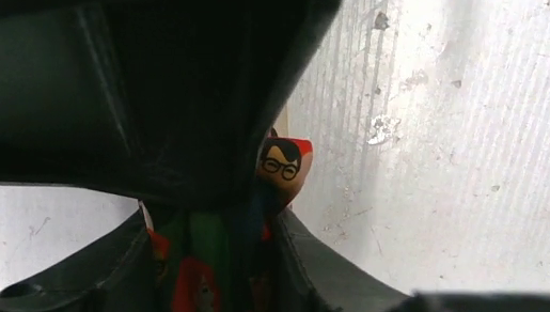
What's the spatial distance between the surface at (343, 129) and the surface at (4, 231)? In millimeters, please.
119 millimeters

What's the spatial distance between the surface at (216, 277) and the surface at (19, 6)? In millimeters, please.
86 millimeters

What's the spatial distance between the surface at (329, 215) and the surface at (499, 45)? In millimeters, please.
75 millimeters

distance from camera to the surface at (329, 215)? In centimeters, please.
16 centimeters

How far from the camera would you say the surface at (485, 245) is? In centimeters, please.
17 centimeters

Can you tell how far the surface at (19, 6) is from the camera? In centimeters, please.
3 centimeters

